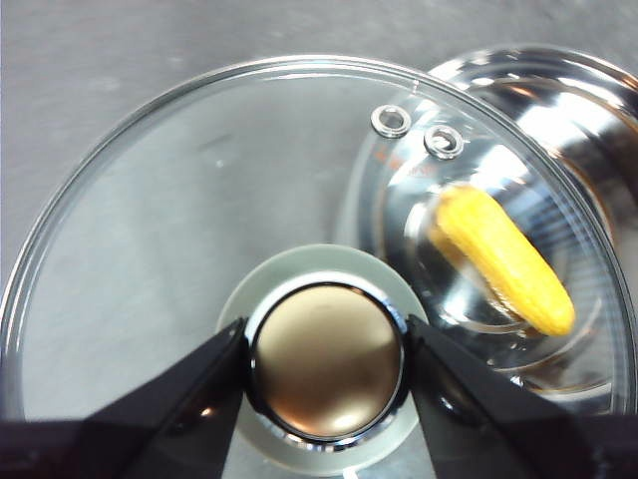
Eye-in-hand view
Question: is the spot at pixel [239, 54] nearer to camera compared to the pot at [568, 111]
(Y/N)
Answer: N

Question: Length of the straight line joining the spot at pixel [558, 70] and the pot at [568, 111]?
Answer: 33 mm

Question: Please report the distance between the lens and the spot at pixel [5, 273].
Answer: 401 mm

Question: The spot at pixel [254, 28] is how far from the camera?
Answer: 458 mm

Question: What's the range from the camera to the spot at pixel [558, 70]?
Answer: 314 mm

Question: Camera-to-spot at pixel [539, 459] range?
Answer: 69 mm

